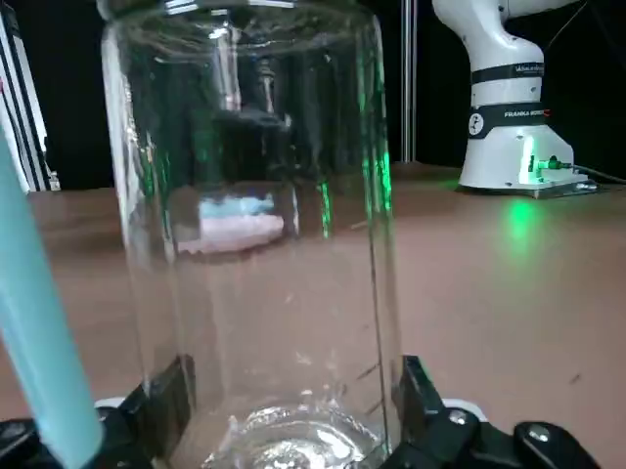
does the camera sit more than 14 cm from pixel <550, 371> yes
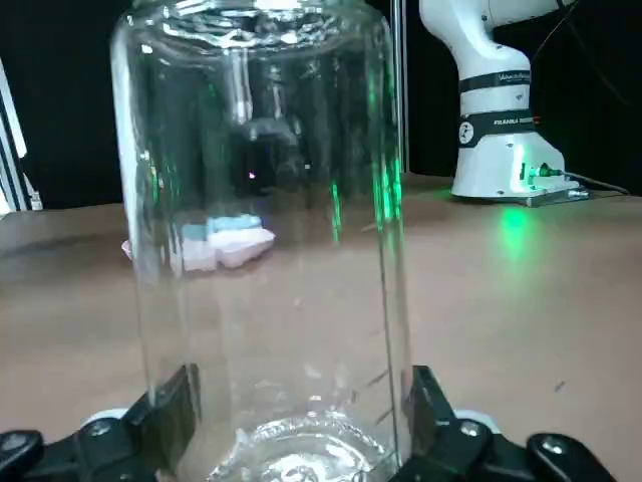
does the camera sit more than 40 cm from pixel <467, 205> yes
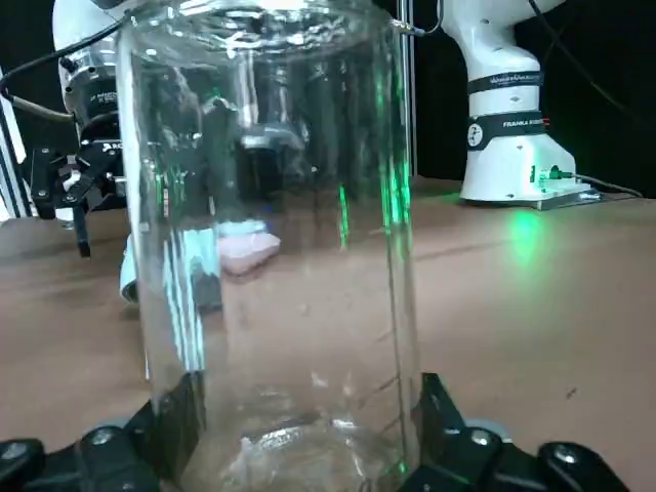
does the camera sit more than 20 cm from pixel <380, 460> no
